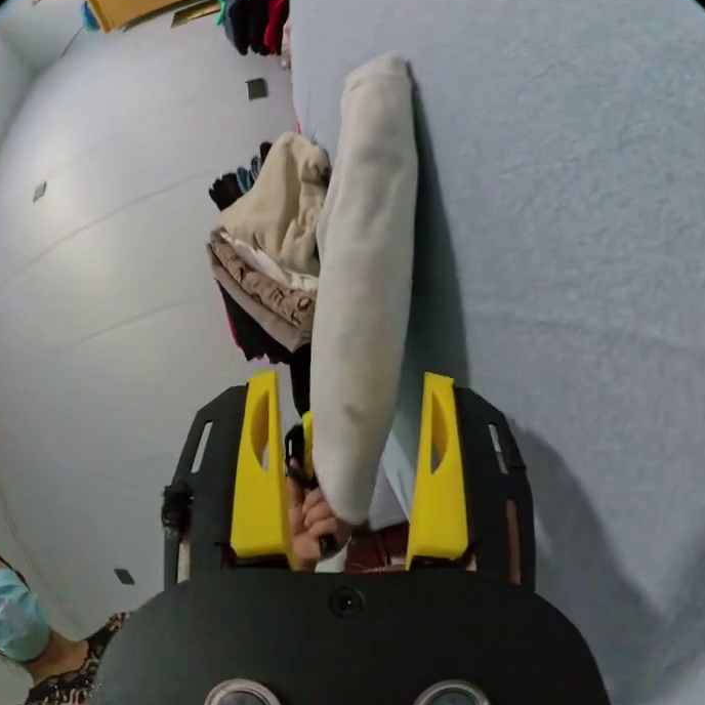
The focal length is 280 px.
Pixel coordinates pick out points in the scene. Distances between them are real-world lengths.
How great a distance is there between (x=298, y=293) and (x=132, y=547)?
182.2 centimetres

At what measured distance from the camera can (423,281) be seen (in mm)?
298

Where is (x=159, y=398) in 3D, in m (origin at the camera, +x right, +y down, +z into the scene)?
(-0.887, 0.186, 1.117)

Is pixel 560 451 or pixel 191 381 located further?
pixel 191 381

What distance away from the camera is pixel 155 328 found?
3.604ft

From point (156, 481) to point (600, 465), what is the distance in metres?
1.621

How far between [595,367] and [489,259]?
105mm

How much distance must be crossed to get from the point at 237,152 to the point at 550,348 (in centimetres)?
146.2

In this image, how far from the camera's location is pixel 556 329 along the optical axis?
0.460ft

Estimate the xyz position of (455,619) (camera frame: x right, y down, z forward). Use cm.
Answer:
(2.0, 4.9, 3.6)

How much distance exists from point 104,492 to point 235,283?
60.50 inches

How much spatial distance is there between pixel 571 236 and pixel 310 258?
545 mm

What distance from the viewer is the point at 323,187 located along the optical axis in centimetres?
59.1

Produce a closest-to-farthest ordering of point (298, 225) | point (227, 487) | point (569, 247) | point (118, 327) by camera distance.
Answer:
point (227, 487) → point (569, 247) → point (298, 225) → point (118, 327)

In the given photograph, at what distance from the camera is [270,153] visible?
703 mm

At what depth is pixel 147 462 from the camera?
1122 mm

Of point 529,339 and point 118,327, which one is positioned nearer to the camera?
point 529,339

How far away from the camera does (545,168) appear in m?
0.115

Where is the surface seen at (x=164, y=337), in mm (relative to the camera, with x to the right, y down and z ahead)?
(-831, -86, 1106)

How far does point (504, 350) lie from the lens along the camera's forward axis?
192 mm

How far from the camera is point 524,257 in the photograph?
6.06 inches

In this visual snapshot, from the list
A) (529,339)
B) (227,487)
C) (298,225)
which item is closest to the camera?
(227,487)
